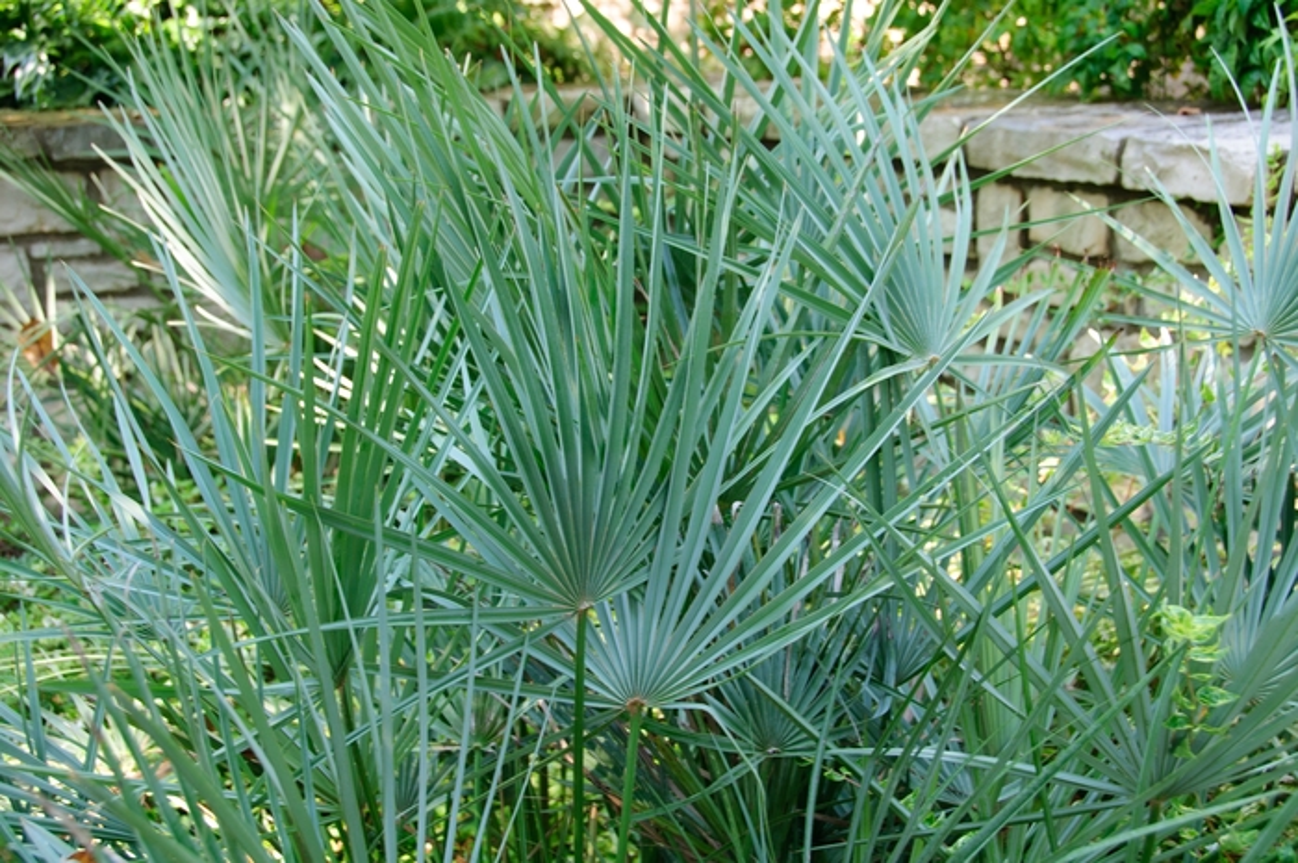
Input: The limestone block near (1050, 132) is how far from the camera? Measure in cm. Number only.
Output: 442.7
